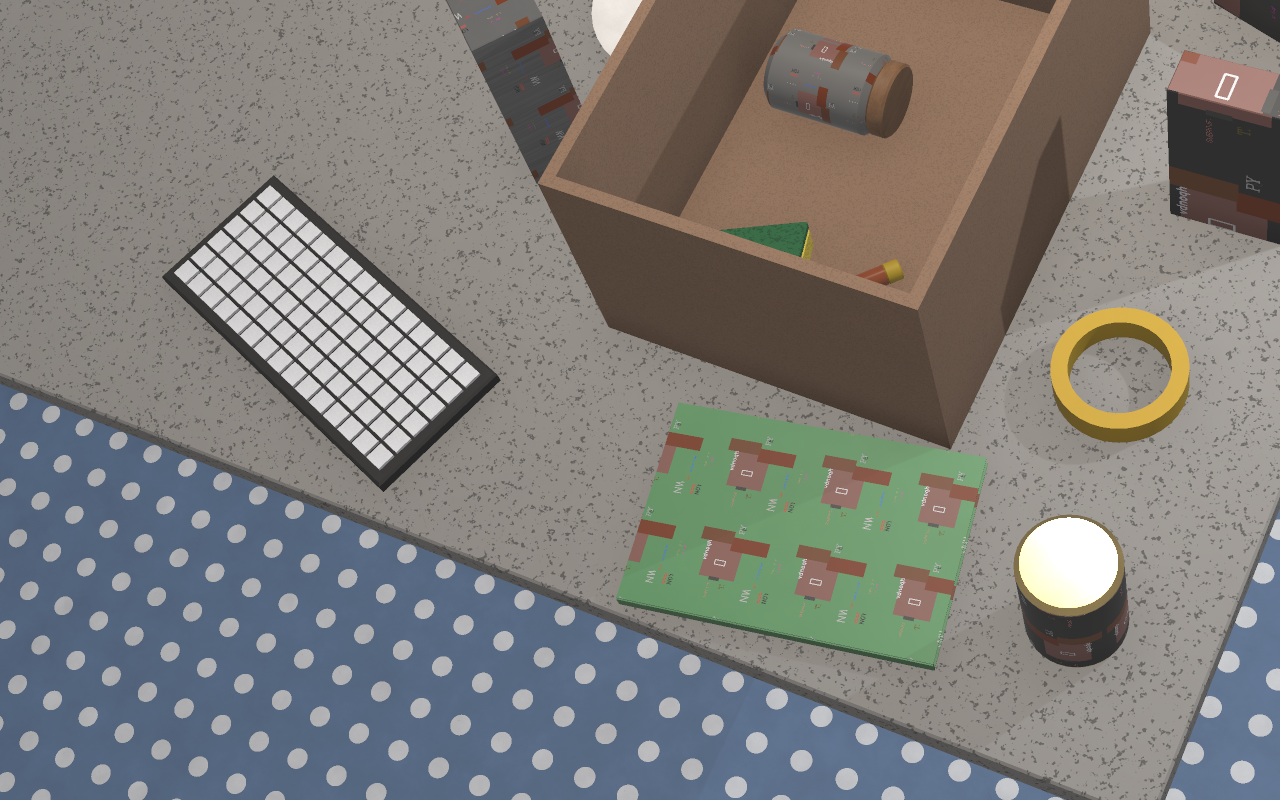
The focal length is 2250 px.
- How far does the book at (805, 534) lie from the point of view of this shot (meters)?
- Approximately 1.68 m.
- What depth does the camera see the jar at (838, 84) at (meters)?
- About 1.79 m from the camera.
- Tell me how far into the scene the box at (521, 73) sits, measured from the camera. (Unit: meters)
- I'd estimate 1.77 m.
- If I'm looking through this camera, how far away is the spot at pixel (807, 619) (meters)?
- Roughly 1.65 m from the viewpoint.
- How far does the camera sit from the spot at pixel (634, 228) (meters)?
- Depth: 1.61 m.
